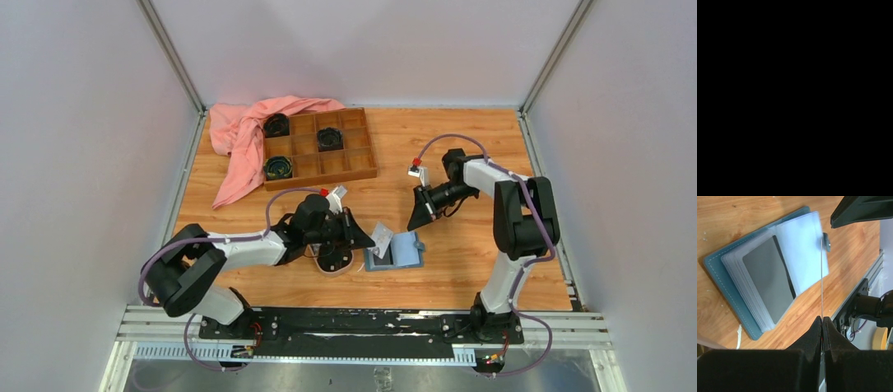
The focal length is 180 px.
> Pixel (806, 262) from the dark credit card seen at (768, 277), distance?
~7.4 cm
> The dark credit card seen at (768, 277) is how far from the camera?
~19.0 cm
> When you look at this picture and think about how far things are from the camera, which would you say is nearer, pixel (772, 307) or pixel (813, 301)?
pixel (772, 307)
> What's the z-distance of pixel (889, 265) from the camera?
~65.3 cm
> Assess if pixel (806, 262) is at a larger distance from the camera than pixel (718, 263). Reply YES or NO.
YES
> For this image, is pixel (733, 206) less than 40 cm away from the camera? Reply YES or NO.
YES
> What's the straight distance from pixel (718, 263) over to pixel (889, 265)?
~66.5 cm
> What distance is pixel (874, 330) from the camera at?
~71.0 cm
